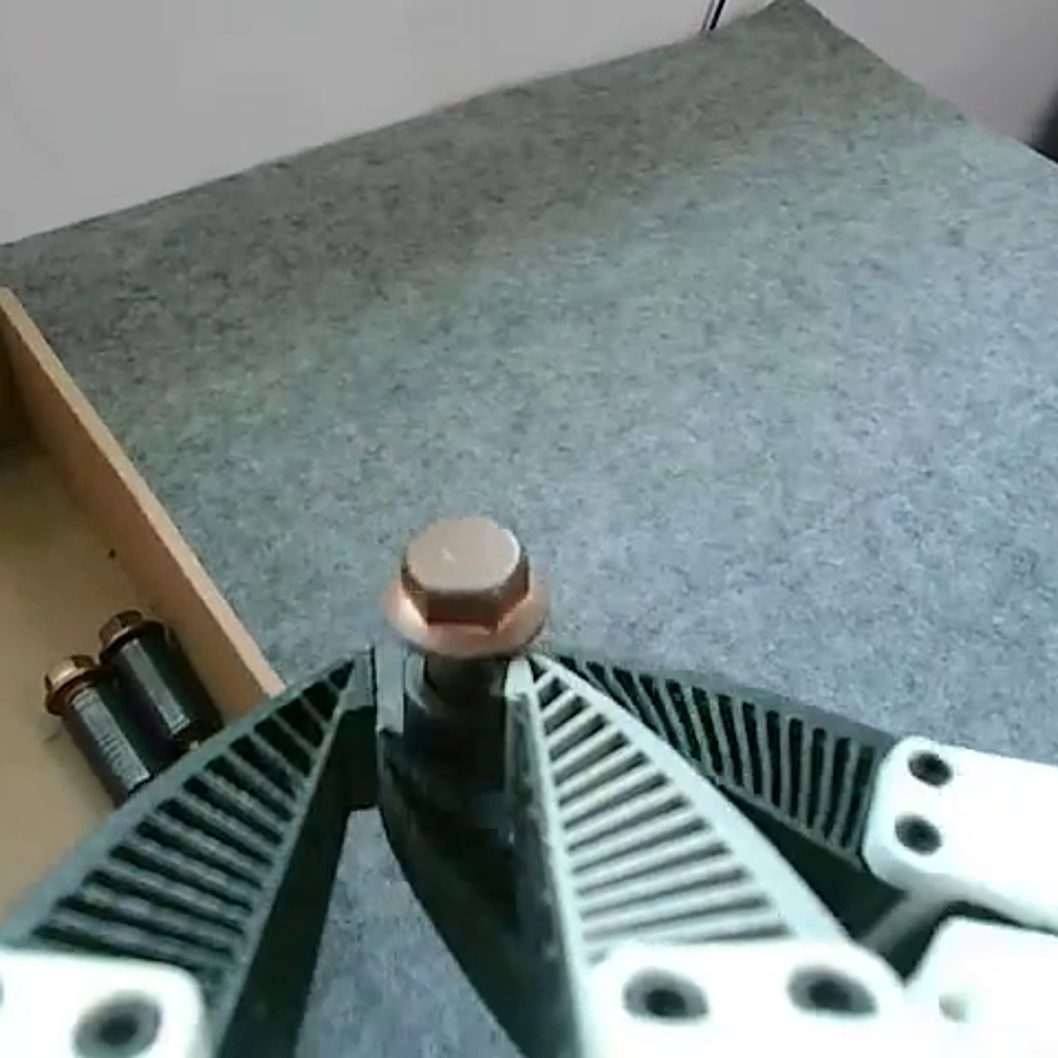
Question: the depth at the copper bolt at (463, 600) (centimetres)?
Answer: About 11.1 cm

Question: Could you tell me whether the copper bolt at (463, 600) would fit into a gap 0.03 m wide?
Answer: Yes

